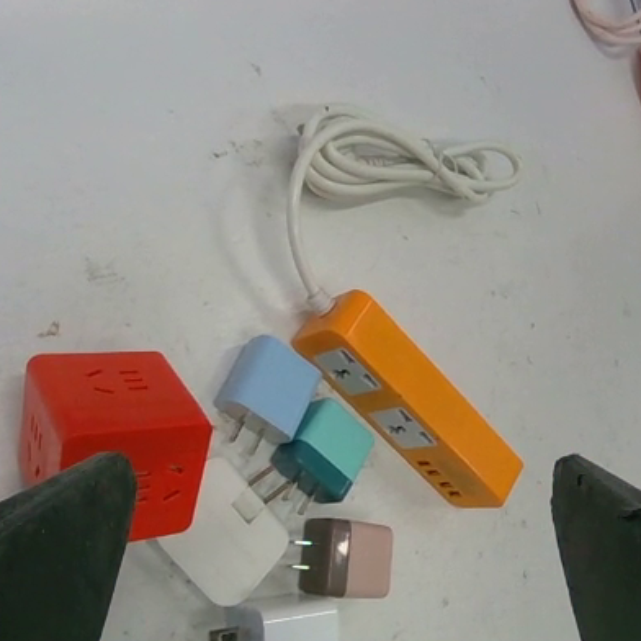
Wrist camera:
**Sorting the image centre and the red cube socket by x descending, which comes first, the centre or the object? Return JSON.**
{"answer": "the centre"}

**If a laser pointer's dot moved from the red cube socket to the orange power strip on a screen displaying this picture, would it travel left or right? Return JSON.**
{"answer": "right"}

